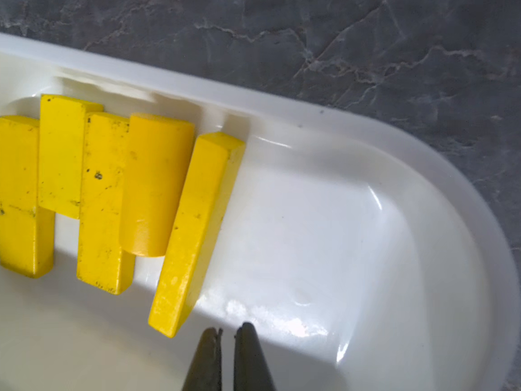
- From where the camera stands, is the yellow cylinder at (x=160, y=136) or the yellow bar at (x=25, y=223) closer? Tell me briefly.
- Looks like the yellow cylinder.
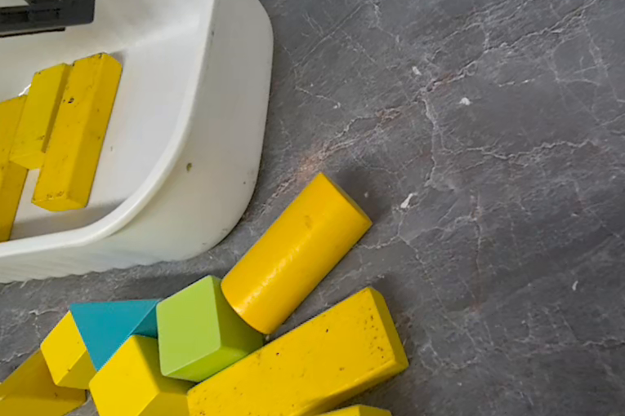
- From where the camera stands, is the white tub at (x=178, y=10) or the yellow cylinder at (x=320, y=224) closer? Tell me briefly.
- Looks like the yellow cylinder.
